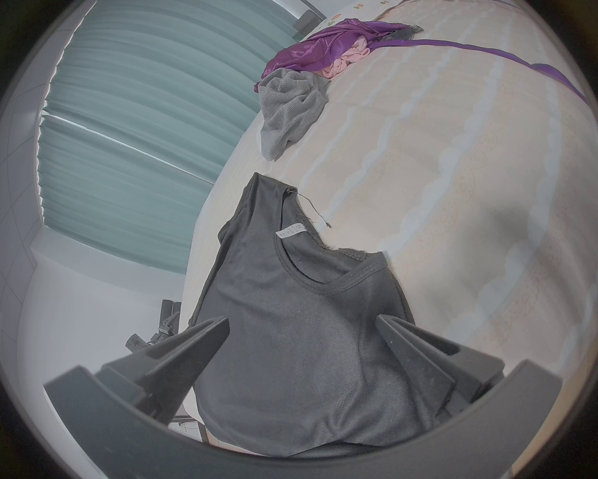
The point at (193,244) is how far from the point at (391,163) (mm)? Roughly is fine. 1217
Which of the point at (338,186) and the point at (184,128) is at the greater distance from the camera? point at (184,128)
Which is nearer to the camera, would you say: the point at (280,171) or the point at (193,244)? point at (280,171)
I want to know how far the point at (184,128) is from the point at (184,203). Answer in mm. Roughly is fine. 782
